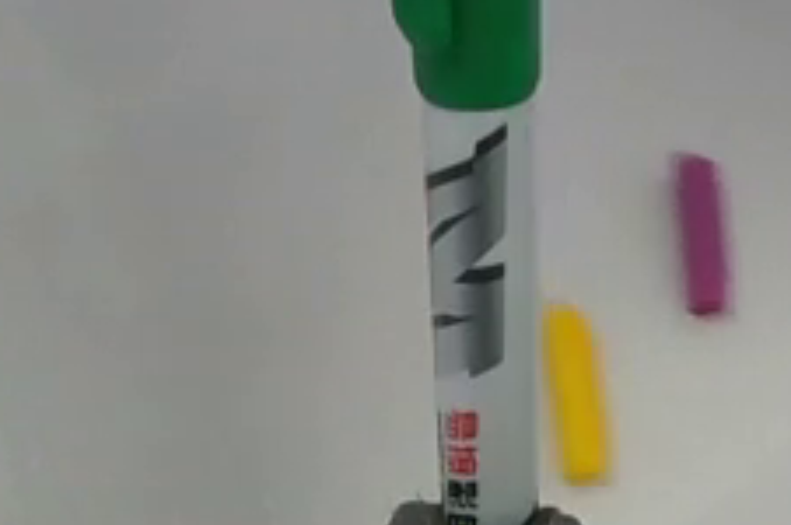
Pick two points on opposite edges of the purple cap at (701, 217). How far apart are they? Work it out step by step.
Physical size: about 4.4 cm
Opposite edges: (696, 154), (709, 318)
Size in the image = sqrt((709 - 696)^2 + (318 - 154)^2) = 165 px
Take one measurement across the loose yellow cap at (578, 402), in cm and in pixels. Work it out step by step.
Physical size: about 4.3 cm
Opposite edges: (570, 307), (585, 485)
Size in the image = sqrt((585 - 570)^2 + (485 - 307)^2) = 179 px
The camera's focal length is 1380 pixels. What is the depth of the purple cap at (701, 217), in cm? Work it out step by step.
Depth = focal length * physical size / size in the image = 1380 * 4.4 / 165 = 36.8 cm
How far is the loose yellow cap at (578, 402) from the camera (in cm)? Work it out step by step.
Depth = focal length * physical size / size in the image = 1380 * 4.3 / 179 = 33.2 cm
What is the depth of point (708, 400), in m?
0.34
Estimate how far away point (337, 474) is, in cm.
30.3
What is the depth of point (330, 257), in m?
0.32
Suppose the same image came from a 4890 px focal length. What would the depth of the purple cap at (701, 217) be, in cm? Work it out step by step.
Depth = focal length * physical size / size in the image = 4890 * 4.4 / 165 = 130.4 cm
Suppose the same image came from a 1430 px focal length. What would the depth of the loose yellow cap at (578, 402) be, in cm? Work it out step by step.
Depth = focal length * physical size / size in the image = 1430 * 4.3 / 179 = 34.4 cm
